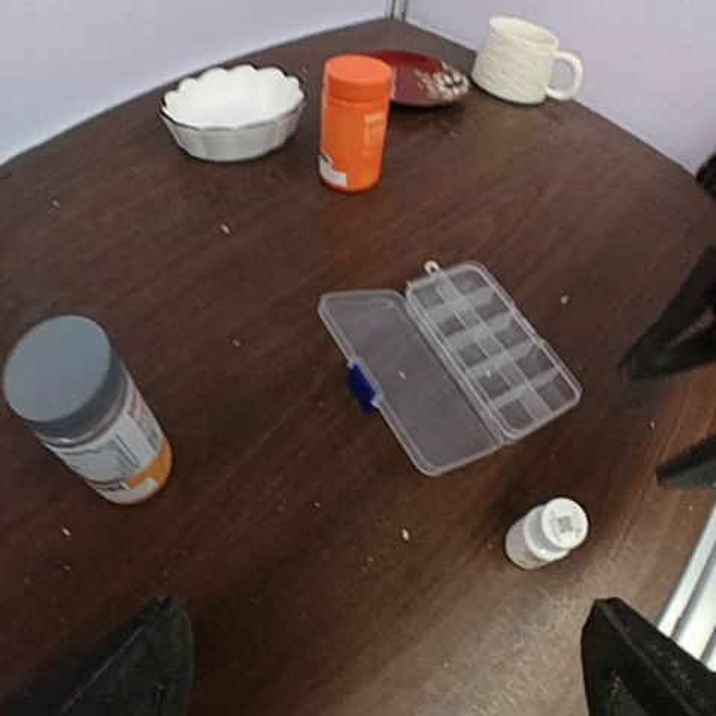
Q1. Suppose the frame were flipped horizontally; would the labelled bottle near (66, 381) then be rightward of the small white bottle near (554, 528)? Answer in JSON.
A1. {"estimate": "yes"}

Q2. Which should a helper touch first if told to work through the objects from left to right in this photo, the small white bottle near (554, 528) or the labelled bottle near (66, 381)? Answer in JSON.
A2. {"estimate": "the labelled bottle"}

